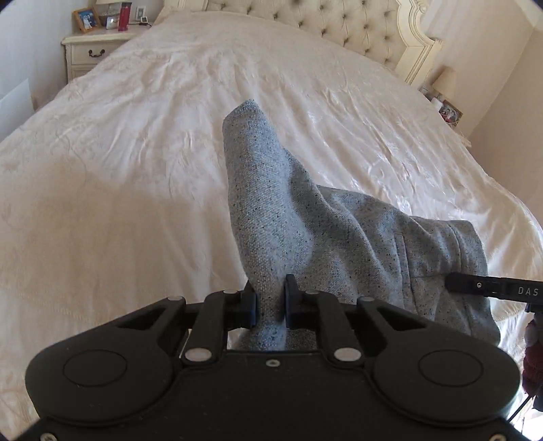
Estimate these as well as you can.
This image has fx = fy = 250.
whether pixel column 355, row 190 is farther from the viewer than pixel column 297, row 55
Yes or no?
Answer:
no
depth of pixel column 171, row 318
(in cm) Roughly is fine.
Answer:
8cm
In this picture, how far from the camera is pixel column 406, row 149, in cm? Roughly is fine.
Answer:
64cm
